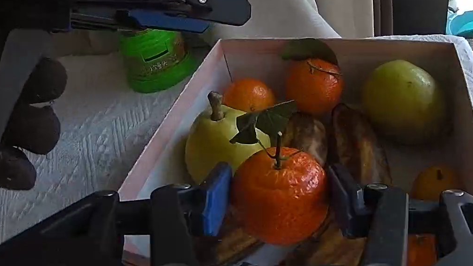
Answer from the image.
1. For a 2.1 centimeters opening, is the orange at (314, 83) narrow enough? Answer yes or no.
No
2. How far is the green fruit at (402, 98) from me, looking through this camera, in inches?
8.8
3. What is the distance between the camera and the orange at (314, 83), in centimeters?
25.5
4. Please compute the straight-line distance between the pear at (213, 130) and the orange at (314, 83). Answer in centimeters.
8.4
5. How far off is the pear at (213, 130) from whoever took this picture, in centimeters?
21.4
